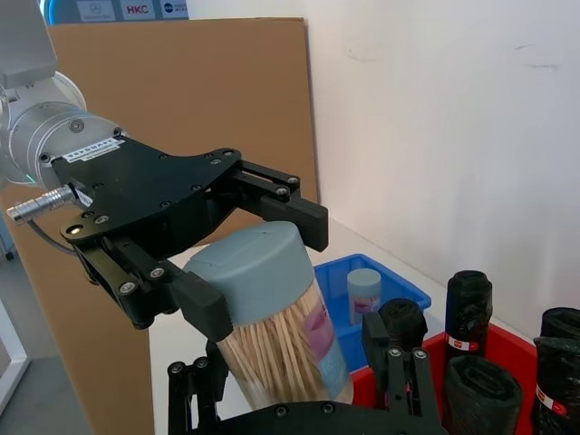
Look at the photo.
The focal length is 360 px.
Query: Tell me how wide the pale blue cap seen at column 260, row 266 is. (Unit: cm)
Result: 3.5 cm.
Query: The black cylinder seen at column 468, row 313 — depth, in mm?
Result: 347 mm.
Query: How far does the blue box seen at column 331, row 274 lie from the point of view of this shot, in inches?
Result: 23.7 in.
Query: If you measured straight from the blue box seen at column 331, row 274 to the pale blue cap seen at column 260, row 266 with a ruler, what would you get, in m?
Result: 0.496 m.
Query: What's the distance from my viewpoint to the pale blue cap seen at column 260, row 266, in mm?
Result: 120 mm.
